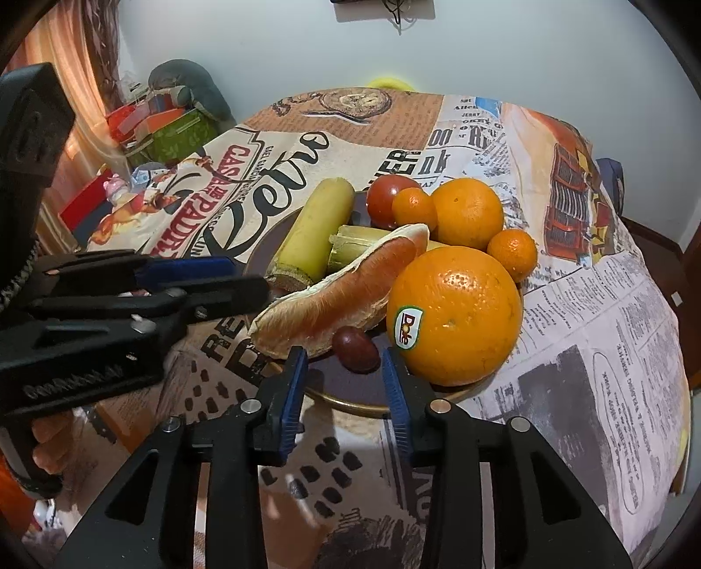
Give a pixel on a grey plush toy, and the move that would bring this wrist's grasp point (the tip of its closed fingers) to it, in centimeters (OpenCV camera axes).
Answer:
[189,92], offset (-82.0, -109.4, 85.5)

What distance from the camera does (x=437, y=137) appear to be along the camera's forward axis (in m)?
0.322

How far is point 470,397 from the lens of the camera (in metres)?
0.134

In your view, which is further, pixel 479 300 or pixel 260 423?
pixel 479 300

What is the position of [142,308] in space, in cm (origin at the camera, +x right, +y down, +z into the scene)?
(-6.2, 0.6, 6.8)

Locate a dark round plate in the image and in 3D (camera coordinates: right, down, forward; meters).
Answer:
(351,394), at (0.005, 0.053, 0.130)

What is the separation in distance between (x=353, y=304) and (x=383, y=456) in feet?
0.266

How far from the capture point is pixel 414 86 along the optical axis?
2.950ft

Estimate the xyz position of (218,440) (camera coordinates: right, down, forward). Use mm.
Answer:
(-34, 41, 61)

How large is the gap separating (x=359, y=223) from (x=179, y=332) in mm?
174

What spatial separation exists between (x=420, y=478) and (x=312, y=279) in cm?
12.8

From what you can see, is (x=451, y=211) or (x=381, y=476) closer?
(x=381, y=476)

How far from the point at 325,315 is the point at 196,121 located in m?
1.583

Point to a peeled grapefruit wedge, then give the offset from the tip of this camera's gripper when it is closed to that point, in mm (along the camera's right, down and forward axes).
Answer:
(342, 298), offset (-1, -32, 5)

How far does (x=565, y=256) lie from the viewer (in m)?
0.176

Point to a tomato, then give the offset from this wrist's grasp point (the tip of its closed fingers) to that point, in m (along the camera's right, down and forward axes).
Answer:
[386, 195], offset (0.032, -0.107, 0.063)

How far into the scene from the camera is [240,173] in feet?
1.135

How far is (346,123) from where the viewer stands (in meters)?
0.372

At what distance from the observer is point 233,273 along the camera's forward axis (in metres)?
0.151

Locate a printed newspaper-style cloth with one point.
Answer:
(592, 350)

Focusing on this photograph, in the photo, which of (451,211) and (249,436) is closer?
(249,436)

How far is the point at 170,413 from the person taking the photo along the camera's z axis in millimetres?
142
